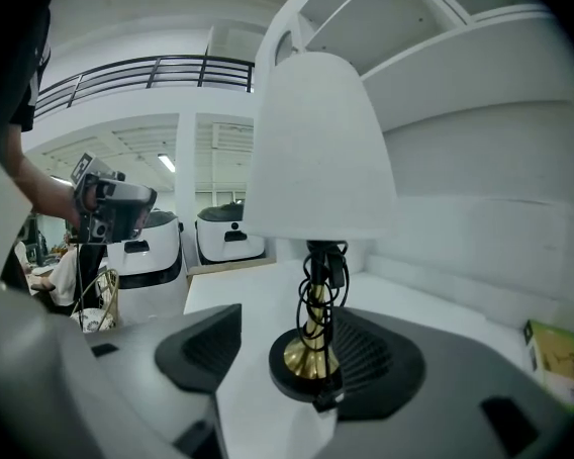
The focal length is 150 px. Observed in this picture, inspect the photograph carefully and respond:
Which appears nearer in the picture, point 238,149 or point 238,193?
point 238,149

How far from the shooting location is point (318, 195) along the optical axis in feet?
0.28

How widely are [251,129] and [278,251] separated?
8.616ft

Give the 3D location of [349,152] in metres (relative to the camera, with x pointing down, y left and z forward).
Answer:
(-0.048, -0.038, 0.085)

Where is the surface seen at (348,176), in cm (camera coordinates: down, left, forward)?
(-3.2, -3.6, 8.4)

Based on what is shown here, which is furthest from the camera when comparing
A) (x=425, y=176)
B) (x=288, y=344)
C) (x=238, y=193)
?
(x=238, y=193)

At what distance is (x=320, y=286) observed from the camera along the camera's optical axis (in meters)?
0.17

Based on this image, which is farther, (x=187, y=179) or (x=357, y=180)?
(x=187, y=179)

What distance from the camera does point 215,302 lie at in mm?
358

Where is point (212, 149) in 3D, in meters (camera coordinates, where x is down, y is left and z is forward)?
(-1.679, 1.555, 2.831)

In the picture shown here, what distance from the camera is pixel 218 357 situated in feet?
0.20

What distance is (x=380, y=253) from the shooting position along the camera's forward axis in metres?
0.49

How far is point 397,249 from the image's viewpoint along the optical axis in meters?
0.43

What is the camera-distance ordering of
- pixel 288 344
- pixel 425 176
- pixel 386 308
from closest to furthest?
1. pixel 288 344
2. pixel 386 308
3. pixel 425 176

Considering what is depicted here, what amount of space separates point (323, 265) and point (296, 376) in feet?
0.50

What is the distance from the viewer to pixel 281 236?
10.2cm

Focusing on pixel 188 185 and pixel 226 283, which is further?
pixel 188 185

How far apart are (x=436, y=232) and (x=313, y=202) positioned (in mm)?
459

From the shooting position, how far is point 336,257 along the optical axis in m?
0.16

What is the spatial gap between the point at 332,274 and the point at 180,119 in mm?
2387

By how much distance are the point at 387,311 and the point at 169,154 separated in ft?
14.02

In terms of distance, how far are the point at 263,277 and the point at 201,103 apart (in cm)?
233.2

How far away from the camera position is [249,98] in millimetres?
1782
